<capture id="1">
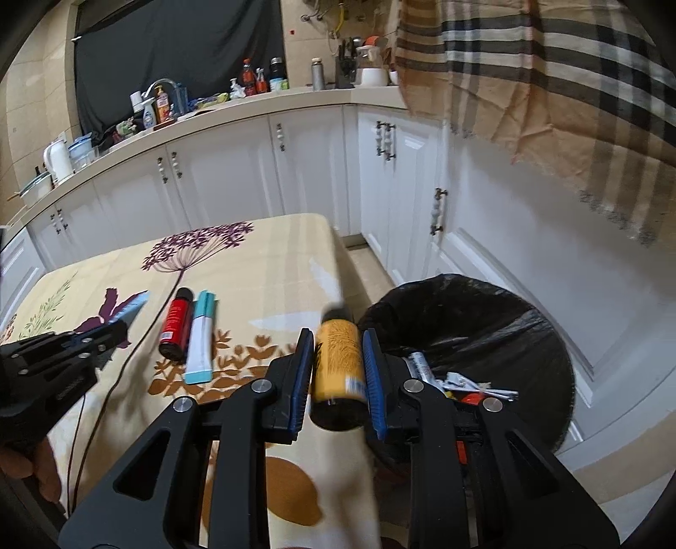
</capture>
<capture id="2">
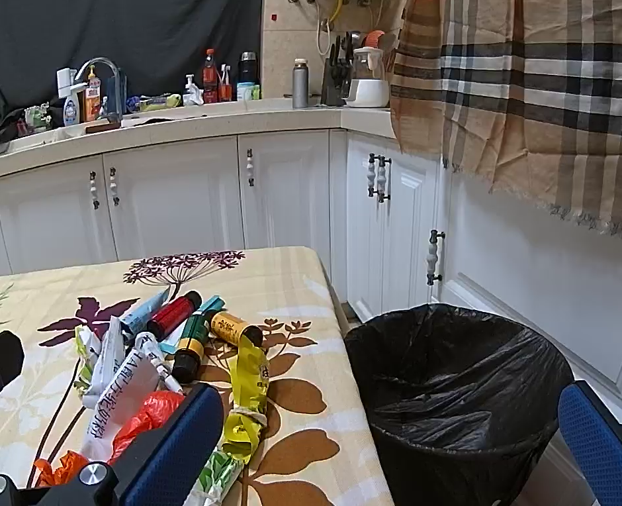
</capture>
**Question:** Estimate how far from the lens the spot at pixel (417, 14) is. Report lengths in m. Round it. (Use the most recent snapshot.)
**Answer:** around 0.63 meters

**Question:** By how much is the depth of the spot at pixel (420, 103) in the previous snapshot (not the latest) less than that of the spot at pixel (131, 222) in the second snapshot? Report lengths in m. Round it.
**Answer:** 0.83 meters

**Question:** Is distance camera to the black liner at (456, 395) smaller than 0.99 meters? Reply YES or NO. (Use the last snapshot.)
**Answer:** YES

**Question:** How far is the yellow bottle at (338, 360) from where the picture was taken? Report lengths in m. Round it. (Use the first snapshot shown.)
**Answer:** around 0.10 meters

